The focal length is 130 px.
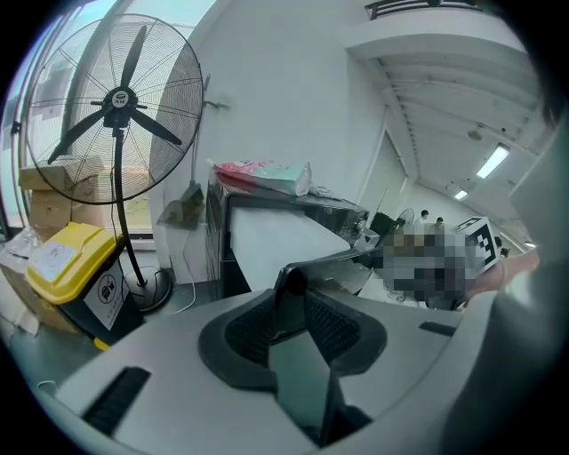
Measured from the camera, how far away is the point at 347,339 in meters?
0.059

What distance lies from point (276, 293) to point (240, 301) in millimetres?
32

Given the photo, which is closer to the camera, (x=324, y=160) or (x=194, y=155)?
(x=194, y=155)

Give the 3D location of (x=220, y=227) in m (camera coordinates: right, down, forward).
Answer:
(-0.117, 0.004, 0.230)

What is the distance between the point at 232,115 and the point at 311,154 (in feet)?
2.328

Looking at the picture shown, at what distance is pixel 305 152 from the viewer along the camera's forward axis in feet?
3.446

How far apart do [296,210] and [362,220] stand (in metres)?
0.335

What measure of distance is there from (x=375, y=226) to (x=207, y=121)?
2920mm

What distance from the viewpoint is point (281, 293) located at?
104 millimetres

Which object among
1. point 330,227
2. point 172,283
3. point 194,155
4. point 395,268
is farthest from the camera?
point 172,283

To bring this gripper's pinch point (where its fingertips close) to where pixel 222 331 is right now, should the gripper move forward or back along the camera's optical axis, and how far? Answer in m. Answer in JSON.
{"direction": "back", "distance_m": 0.059}

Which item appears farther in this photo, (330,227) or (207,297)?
(207,297)

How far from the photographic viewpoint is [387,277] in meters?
0.169

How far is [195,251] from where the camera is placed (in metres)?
0.747

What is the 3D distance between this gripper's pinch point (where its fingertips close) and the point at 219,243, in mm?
193

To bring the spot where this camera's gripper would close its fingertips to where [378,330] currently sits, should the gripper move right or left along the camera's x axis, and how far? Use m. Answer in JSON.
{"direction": "right", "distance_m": 0.036}

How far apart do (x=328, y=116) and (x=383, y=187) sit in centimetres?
267.5

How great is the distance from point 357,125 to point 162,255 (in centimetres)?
224.9

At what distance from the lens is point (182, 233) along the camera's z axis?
2.158 ft

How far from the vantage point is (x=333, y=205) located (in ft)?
1.202

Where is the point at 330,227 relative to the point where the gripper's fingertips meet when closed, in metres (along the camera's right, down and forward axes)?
(0.119, -0.049, 0.260)

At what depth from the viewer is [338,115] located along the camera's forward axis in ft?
3.359

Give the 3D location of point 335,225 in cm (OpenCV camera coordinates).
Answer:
(14.9, -0.1, 38.4)

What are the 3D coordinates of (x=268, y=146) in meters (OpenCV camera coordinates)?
(-0.122, -0.561, 0.865)

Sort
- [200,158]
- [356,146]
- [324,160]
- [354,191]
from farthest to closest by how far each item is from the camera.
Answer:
[354,191], [356,146], [324,160], [200,158]

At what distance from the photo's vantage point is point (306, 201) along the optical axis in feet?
0.992
